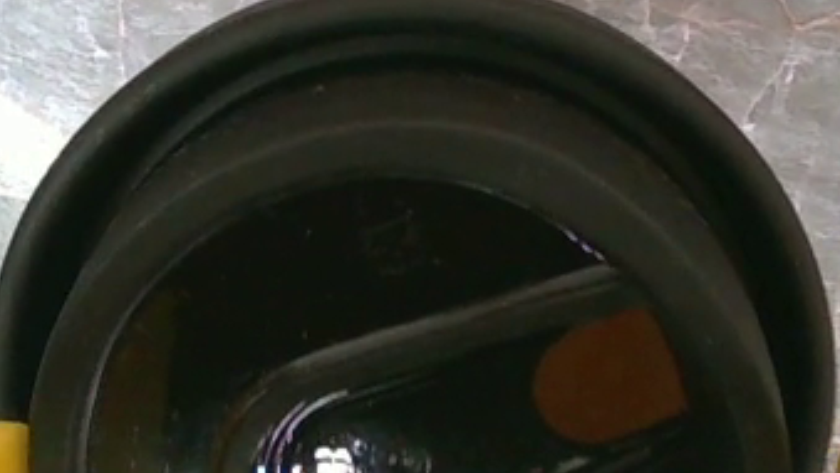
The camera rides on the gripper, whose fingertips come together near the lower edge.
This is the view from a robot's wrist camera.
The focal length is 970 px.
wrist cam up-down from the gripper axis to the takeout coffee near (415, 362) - up 11 mm
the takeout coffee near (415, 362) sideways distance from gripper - left 2 mm
